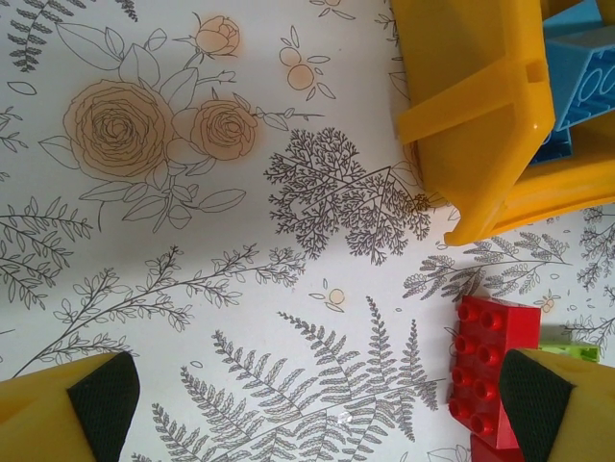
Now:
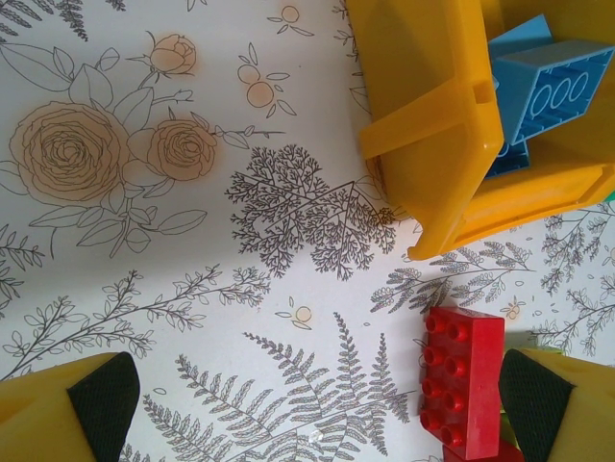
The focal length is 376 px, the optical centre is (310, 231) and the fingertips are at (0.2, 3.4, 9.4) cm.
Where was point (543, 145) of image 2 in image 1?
[586, 135]
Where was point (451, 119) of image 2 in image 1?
[498, 100]
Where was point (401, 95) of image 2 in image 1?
[443, 78]
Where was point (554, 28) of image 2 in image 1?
[605, 11]
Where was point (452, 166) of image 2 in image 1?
[497, 148]
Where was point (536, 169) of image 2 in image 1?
[579, 159]
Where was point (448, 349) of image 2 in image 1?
[481, 338]
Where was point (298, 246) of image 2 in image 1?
[333, 229]
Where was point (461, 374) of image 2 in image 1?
[494, 363]
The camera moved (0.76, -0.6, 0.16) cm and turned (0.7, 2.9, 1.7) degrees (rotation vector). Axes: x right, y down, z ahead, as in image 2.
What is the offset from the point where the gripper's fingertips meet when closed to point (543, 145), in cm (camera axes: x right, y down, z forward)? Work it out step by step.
In image 1: (586, 135)
Lens distortion: small, but the point shifts too little to triangulate reliably
Depth by eye: about 20.5 cm
Right of the camera: about 12.9 cm
Down from the camera: about -4.7 cm
Offset = (right, down, depth) - fingertips = (12.9, -4.7, 20.5) - (0.2, 3.4, 9.4) = (12.7, -8.1, 11.1) cm
Is that point where the fingertips would close? no
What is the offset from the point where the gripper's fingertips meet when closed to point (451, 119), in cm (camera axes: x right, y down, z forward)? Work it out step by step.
In image 1: (498, 100)
Lens distortion: small, but the point shifts too little to triangulate reliably
Depth by eye: about 11.8 cm
Right of the camera = (x - centre x) * depth / focal length = (451 - 310) * 11.8 / 376 = 4.4 cm
Down from the camera = (y - centre y) * depth / focal length = (119 - 231) * 11.8 / 376 = -3.5 cm
Offset = (right, down, depth) - fingertips = (4.4, -3.5, 11.8) - (0.2, 3.4, 9.4) = (4.2, -6.9, 2.4) cm
Is that point where the fingertips would close? no
